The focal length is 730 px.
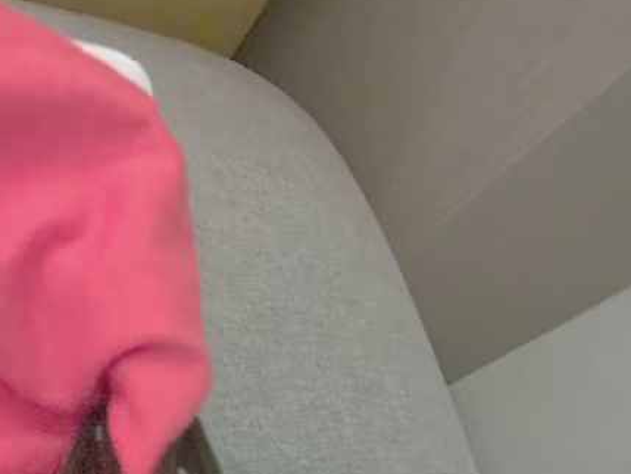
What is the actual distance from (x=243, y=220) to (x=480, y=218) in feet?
0.544

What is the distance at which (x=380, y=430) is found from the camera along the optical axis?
10.31 inches

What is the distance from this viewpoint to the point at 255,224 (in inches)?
11.36

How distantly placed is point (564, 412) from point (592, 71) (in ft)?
0.888

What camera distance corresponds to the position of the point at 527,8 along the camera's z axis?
370 millimetres

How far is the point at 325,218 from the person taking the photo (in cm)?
32.2

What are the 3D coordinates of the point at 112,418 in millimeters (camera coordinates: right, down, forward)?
(-24, 22, 85)

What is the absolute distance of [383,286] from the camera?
318mm

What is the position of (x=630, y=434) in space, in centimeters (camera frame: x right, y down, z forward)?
(21.1, 13.7, 54.0)

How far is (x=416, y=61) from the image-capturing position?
1.358 ft

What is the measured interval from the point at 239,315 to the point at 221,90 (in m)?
0.131

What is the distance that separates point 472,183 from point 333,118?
10.3cm

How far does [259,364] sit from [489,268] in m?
0.255

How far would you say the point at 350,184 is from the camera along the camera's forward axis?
35.3cm

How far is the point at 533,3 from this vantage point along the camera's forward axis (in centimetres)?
36.8

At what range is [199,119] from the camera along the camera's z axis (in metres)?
0.316

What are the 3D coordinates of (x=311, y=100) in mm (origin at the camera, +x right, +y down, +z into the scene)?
(-5, -80, 468)
